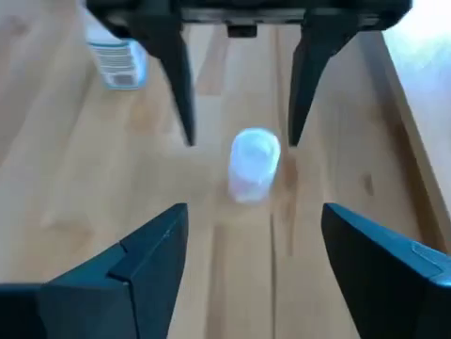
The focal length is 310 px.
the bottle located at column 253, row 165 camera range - 0.19m
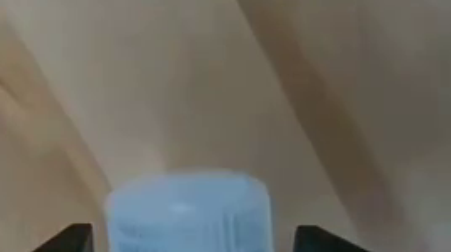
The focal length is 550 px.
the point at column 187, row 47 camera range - 0.11m
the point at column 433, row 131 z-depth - 0.12m
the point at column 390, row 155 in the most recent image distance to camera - 0.12m
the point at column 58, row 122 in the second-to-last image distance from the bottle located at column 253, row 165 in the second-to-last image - 0.20m
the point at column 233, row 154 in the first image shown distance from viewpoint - 0.19m
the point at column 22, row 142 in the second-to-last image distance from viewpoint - 0.27m
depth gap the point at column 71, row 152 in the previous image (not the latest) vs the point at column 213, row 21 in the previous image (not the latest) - 0.09m
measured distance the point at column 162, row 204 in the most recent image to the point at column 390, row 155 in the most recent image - 0.05m
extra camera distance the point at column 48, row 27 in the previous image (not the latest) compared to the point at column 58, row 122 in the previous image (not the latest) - 0.07m
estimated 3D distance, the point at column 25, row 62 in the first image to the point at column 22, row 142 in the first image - 0.10m
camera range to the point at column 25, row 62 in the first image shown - 0.32m
